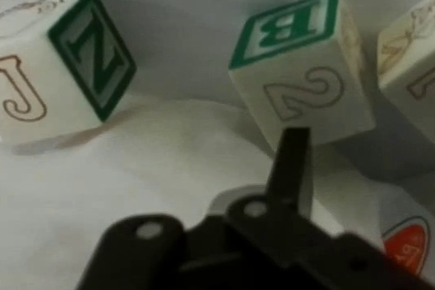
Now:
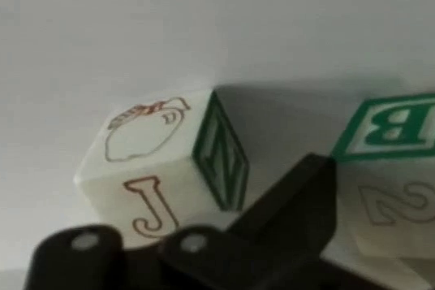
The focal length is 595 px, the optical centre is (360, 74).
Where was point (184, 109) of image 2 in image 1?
[58, 2]
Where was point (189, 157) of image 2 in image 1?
[46, 37]
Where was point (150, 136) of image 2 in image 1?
[19, 22]
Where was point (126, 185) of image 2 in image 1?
out of view
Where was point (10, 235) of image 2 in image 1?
out of view
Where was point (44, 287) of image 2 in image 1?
on the gripper
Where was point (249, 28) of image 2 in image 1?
out of view
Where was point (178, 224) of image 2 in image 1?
[45, 107]
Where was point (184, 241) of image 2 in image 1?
on the gripper
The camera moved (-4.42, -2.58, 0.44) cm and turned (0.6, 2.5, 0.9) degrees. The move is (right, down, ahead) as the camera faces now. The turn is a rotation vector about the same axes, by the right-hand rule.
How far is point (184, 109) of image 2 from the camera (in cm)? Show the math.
In image 1: (58, 2)
Lens distortion: small
Corrected for the turn = (58, 2) rotated by (-0.6, -2.5, -0.9) degrees = (24, 12)
Parallax in x = 24 - 184 = -160 px
Pixels from centre = 24 - 360 = -336 px
Depth = (focal length * move right - pixels from centre * move ahead) / parallax = (595 * (-4.42) - (-336) * 0.44) / (-160) = (-2629.9 - (-147.84)) / (-160) = -2482.06 / (-160) = 15.5 cm
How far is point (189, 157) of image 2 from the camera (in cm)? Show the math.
In image 1: (46, 37)
Lens distortion: small
Corrected for the turn = (46, 37) rotated by (-0.6, -2.5, -0.9) degrees = (12, 48)
Parallax in x = 12 - 189 = -177 px
Pixels from centre = 12 - 360 = -348 px
Depth = (focal length * move right - pixels from centre * move ahead) / parallax = (595 * (-4.42) - (-348) * 0.44) / (-177) = (-2629.9 - (-153.12)) / (-177) = -2476.78 / (-177) = 14.0 cm
